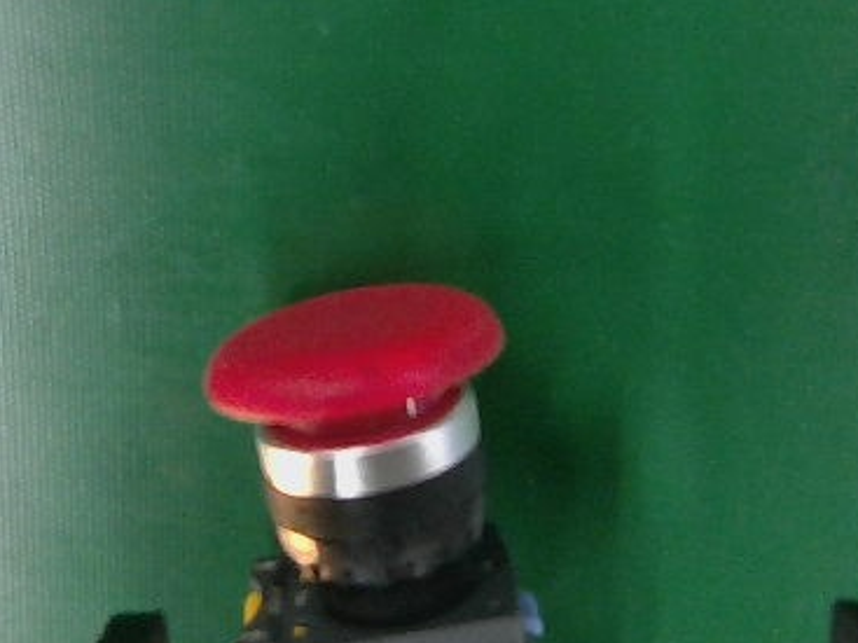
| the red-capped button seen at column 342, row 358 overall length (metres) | 0.039 |
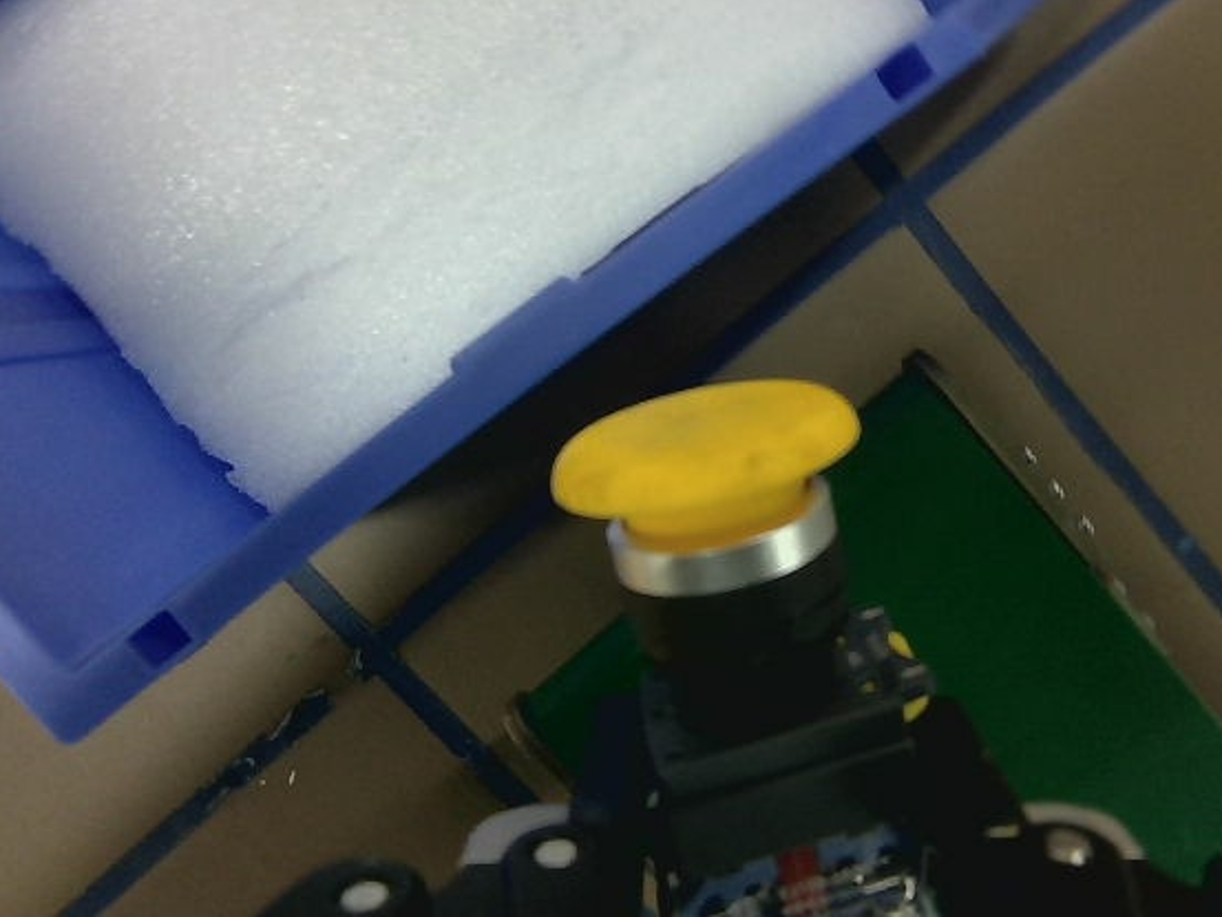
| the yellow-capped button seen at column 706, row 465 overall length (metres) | 0.044 |
